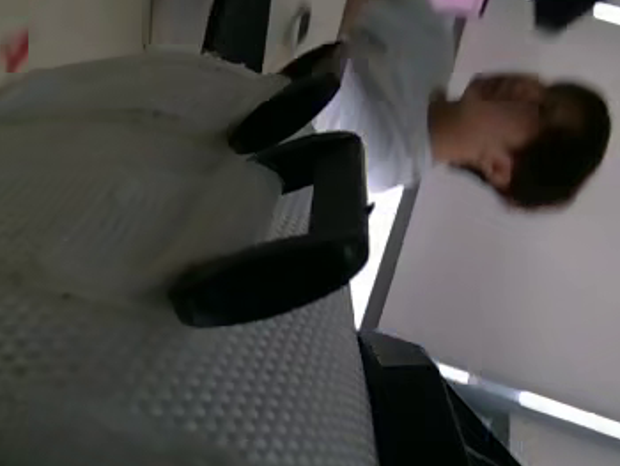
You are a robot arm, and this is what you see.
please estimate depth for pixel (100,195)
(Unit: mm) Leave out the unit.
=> 82
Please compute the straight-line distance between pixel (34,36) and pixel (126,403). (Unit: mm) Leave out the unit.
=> 196
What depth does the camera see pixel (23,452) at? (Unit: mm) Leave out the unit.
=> 59
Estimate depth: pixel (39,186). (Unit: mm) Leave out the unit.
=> 82
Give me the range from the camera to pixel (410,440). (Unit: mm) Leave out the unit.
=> 69
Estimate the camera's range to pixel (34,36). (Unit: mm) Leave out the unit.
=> 226
